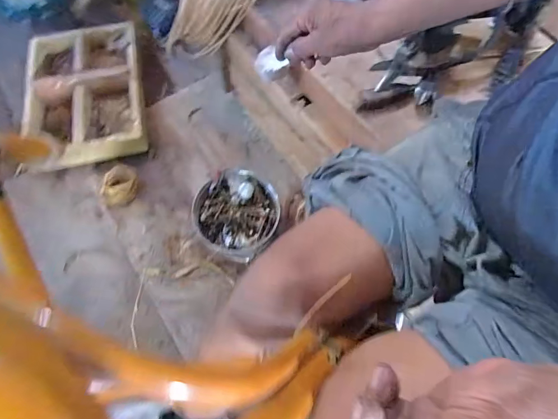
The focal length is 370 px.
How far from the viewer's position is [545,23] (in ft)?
1.940

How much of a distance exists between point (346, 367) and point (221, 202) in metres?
0.502

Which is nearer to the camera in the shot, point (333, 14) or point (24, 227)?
point (333, 14)

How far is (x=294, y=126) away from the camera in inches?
26.63

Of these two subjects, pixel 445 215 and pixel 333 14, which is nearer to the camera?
pixel 445 215

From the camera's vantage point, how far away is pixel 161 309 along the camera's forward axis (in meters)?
0.706

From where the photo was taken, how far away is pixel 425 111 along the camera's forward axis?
0.534m

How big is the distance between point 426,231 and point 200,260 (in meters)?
0.506

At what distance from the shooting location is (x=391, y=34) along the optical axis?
386 mm

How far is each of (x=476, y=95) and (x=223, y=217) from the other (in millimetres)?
502

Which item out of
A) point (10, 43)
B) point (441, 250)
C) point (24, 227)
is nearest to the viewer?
point (441, 250)

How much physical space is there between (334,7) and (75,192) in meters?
0.667

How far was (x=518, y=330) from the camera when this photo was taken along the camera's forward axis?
297mm

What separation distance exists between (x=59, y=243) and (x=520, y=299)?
2.490 ft

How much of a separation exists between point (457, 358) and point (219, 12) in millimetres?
622

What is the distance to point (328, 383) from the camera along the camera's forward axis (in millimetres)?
307

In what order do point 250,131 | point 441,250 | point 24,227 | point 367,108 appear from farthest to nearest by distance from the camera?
1. point 250,131
2. point 24,227
3. point 367,108
4. point 441,250

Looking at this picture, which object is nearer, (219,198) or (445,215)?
(445,215)

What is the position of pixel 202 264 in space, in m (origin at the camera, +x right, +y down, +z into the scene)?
(-0.155, 0.112, 0.748)

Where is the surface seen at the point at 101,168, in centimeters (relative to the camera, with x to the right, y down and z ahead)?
(-38.5, -8.8, 80.0)

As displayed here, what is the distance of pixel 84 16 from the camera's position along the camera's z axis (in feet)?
3.408

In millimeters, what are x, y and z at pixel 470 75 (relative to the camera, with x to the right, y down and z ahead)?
(302, -210, 579)

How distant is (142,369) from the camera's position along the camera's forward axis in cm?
20.8
